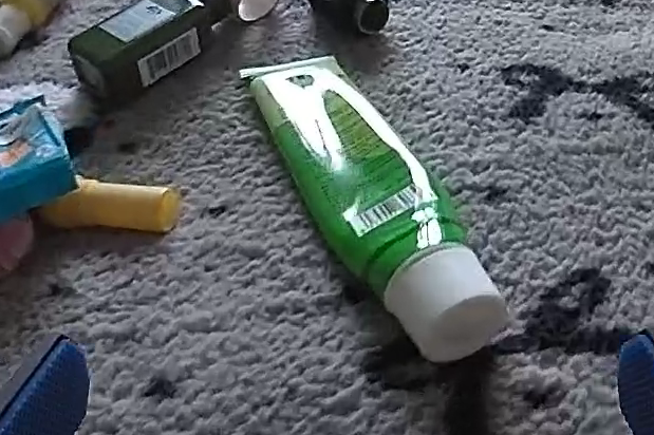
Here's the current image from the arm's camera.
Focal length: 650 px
- Looking at the picture, would you say the green tube is left or right of the blue packet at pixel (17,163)?
- Right
- With fingers that open to 10 cm, is the green tube narrow enough for the gripper to close around it? Reply YES or NO.
- YES
